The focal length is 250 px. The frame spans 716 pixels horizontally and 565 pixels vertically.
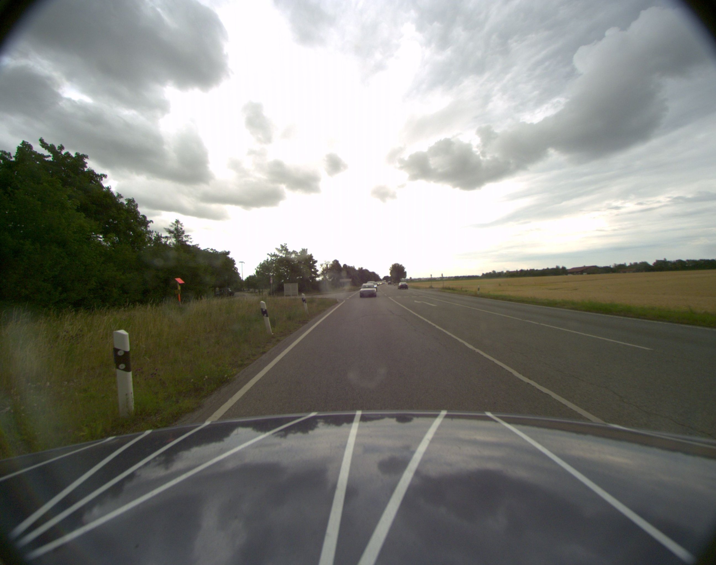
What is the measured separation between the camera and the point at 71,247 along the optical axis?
10447 millimetres

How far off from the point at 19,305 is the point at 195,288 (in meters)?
8.44

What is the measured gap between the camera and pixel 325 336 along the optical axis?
7.76 m

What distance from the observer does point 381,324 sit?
9.75 m

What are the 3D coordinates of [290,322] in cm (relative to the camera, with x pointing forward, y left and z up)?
(1036, 286, -154)

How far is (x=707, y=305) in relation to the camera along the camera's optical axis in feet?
41.9

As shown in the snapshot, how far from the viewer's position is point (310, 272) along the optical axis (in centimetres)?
4841

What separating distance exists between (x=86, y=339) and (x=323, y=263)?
60.0m

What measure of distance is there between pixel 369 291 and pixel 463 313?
47.4ft

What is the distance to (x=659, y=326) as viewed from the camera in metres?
8.38

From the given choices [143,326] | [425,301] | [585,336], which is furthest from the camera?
[425,301]

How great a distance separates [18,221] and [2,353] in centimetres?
765

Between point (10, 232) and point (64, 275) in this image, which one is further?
point (64, 275)

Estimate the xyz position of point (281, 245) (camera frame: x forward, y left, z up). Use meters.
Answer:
(47.64, 14.74, 7.53)

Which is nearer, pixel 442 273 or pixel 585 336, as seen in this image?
pixel 585 336

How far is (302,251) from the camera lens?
186 feet

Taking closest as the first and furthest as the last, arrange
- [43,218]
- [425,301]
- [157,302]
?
[43,218] → [157,302] → [425,301]

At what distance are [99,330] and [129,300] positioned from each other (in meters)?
7.86

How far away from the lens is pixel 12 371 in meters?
4.76

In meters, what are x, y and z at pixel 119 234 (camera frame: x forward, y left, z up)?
(18.96, 18.10, 3.86)

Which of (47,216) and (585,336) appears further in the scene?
(47,216)

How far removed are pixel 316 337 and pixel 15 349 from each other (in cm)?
714

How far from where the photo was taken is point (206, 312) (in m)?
11.5
